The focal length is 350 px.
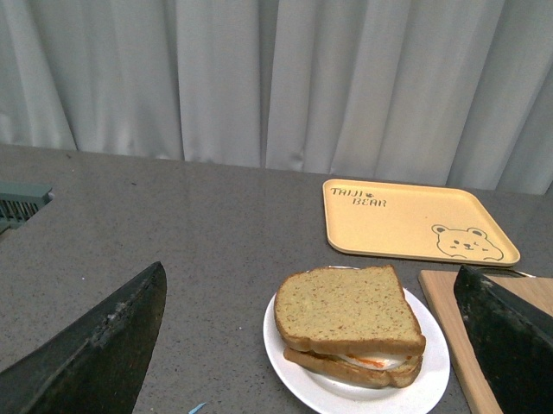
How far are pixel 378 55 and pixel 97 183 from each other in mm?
581

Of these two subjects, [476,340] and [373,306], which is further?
[373,306]

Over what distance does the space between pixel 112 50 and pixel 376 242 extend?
0.62 metres

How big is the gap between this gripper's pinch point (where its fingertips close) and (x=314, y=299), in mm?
278

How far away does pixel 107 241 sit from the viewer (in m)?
0.53

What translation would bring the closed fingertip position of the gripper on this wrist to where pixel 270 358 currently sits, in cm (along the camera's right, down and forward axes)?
(-1.4, 12.4, 24.0)

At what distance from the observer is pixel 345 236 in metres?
0.57

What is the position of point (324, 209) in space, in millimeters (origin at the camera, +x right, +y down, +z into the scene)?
(90, -6, 644)

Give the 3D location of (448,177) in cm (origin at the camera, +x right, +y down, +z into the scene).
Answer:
(38.1, -7.8, 76.2)

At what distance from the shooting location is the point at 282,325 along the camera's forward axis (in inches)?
13.48

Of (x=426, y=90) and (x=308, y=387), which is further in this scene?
(x=426, y=90)

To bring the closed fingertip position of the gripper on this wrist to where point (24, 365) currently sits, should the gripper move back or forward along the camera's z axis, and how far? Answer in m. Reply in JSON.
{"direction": "back", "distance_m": 0.040}

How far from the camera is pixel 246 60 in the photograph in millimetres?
646

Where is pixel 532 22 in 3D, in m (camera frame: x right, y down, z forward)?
(0.436, -0.323, 0.583)

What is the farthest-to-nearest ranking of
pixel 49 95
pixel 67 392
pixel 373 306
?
1. pixel 49 95
2. pixel 373 306
3. pixel 67 392

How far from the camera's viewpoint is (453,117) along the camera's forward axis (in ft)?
2.18

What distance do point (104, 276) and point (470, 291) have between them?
0.48 m

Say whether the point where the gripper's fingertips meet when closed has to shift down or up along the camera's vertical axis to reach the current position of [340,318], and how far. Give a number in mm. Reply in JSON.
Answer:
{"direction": "down", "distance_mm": 85}

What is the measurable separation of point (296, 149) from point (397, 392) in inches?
20.23

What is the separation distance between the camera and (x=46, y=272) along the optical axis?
1.541 ft

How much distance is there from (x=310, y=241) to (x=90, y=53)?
577 millimetres

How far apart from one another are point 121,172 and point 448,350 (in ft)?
2.16

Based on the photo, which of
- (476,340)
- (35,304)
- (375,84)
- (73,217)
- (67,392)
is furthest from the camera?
(375,84)

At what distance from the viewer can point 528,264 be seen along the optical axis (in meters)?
0.54

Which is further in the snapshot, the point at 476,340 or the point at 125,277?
the point at 125,277

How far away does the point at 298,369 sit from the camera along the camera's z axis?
0.34 m

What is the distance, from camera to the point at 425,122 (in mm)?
676
